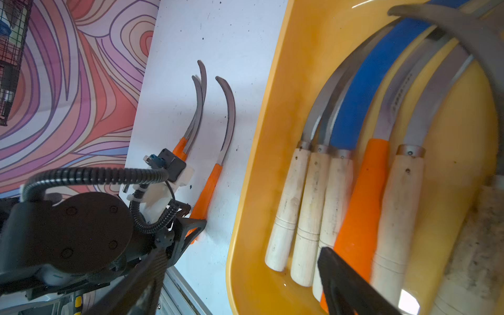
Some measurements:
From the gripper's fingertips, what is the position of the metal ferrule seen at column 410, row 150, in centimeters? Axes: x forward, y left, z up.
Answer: (4.9, -13.6, 5.6)
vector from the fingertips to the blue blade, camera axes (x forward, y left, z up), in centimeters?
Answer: (8.1, -13.0, 13.3)
